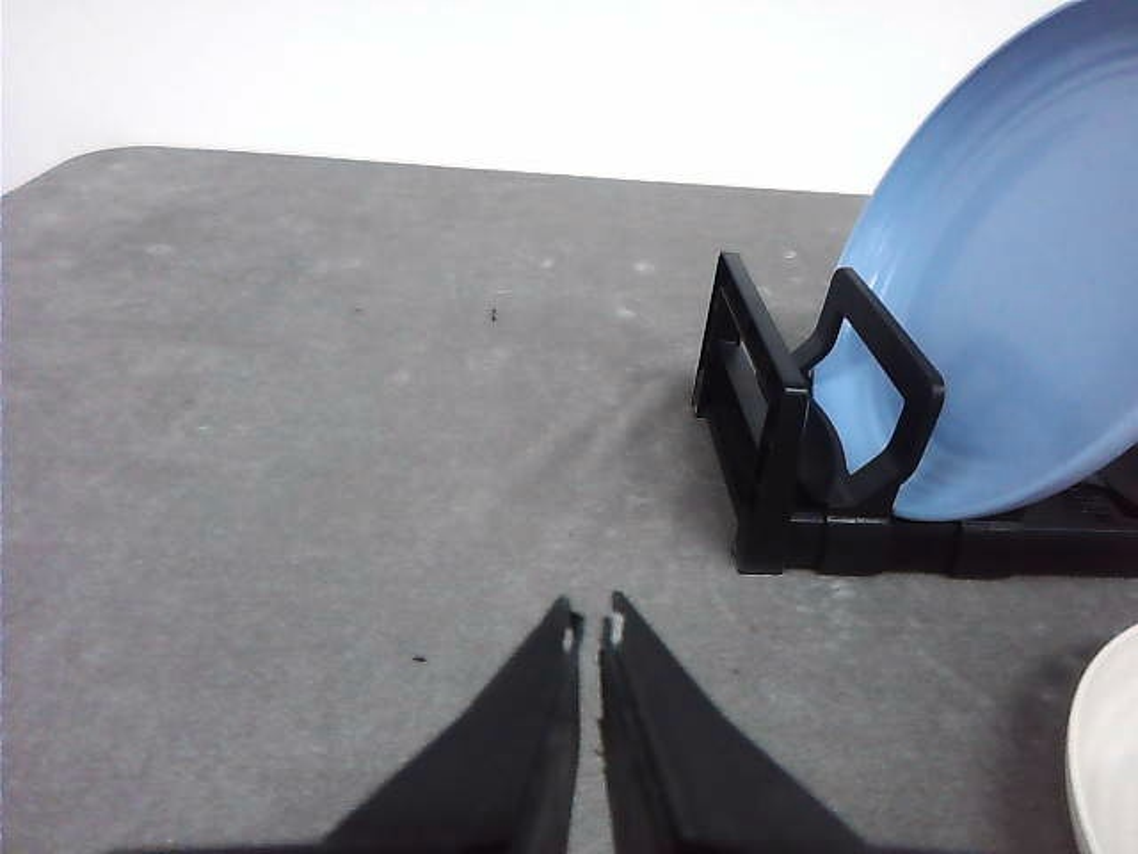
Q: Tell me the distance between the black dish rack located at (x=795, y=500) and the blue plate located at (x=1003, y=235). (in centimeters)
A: 14.0 centimeters
